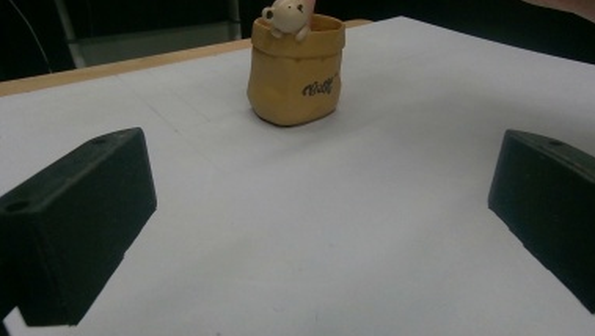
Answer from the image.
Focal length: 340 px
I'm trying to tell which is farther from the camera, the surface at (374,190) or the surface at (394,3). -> surface at (394,3)
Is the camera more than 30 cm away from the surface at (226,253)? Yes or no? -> no
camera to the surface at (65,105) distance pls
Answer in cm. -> 30.9
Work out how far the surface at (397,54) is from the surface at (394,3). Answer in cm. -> 61.1
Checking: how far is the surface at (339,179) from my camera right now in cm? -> 23.7
